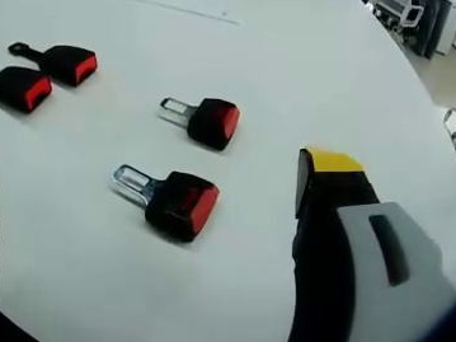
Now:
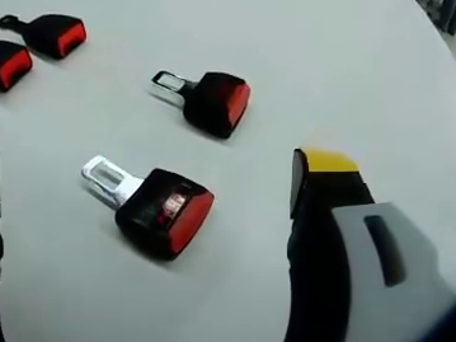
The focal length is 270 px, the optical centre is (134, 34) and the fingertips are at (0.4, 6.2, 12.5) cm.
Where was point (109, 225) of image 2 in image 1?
[138, 220]
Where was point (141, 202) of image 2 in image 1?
[163, 198]
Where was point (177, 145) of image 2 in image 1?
[184, 156]
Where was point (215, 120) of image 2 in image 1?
[213, 136]
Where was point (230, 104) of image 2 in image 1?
[225, 123]
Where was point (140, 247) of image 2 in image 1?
[164, 236]
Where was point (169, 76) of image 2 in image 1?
[174, 102]
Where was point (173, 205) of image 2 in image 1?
[191, 196]
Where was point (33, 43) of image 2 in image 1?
[49, 71]
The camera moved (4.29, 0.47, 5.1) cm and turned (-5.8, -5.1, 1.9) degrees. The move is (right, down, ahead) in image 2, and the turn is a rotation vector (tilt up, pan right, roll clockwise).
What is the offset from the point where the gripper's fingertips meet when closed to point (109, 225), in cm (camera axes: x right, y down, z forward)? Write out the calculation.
Match in image 1: (138, 220)
Lens distortion: too large to triangulate
Estimated depth ≈ 15.3 cm
Right of the camera ≈ -1.7 cm
Down from the camera ≈ 13.4 cm
From the fingertips = (right, down, depth) - fingertips = (-1.7, 13.4, 15.3) - (0.4, 6.2, 12.5) = (-2.1, 7.2, 2.8) cm
Between the fingers? no
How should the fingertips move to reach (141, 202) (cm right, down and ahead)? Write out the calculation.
Match in image 1: (163, 198)
Lens distortion: too large to triangulate
Estimated depth ≈ 14.1 cm
Right of the camera ≈ 0.4 cm
Down from the camera ≈ 10.2 cm
From the fingertips = (right, down, depth) - fingertips = (0.4, 10.2, 14.1) - (0.4, 6.2, 12.5) = (0.0, 4.0, 1.6) cm
Between the fingers? no
